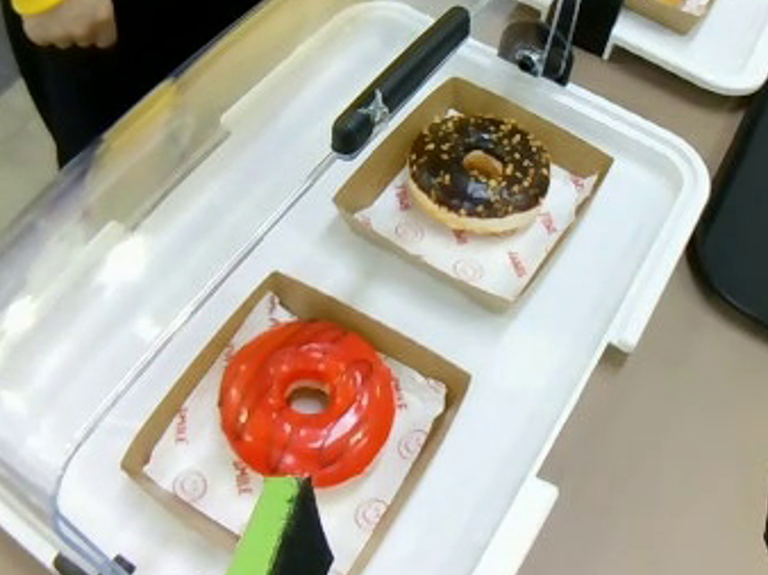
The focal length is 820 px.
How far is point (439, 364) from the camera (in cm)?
43.9
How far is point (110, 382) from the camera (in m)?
0.259
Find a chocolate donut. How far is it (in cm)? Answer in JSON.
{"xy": [478, 171], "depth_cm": 52.4}
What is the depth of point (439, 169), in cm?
51.7
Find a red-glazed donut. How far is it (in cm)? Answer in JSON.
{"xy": [332, 444], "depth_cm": 39.3}
